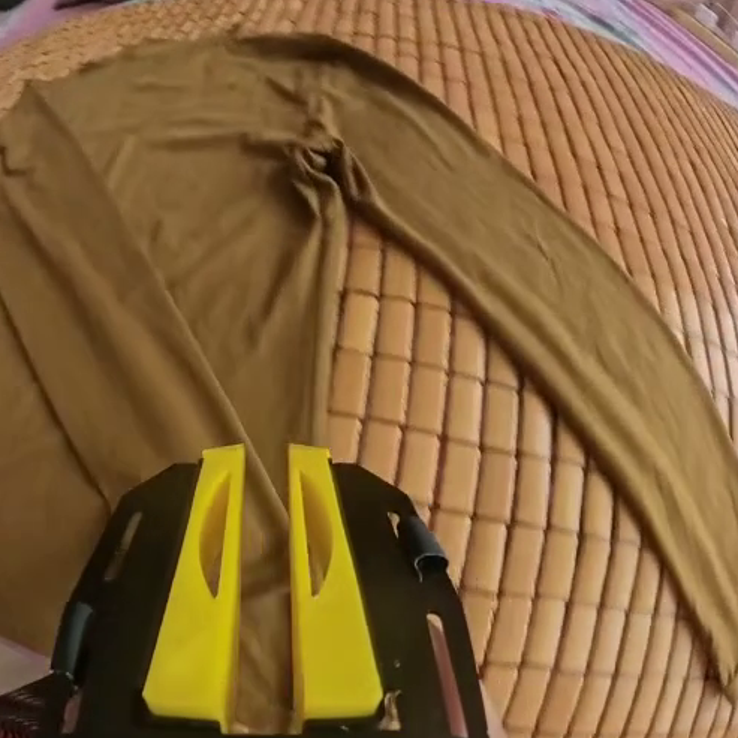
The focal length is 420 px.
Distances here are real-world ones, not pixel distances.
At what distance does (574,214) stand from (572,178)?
44 mm

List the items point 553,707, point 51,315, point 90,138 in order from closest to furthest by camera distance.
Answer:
point 553,707
point 51,315
point 90,138

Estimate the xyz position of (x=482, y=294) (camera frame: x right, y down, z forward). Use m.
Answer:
(0.073, -0.048, 0.271)

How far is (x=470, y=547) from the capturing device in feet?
0.72

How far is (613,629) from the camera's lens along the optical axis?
207 mm

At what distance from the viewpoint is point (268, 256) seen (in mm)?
274

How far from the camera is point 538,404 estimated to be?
252mm

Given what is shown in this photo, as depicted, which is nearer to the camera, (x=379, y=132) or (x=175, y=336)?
(x=175, y=336)

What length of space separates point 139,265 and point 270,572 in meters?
0.23

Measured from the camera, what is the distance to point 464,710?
5.3cm

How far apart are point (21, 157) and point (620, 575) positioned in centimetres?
62.9

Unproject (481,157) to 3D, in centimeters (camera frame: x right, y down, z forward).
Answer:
(9.7, -17.1, 32.8)

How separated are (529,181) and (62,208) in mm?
385

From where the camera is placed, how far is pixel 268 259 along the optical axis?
27.3 centimetres

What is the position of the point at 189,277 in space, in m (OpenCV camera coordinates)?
(-0.117, -0.065, 0.265)

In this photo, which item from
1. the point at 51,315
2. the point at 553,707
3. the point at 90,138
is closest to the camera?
the point at 553,707

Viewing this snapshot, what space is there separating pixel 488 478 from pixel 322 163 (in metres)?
0.24

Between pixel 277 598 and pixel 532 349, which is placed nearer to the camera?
pixel 277 598

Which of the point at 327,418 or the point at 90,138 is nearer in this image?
the point at 327,418

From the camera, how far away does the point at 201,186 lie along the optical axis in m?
0.30

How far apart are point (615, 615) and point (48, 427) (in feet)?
1.25

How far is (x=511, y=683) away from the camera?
192mm

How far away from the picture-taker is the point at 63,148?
323 mm
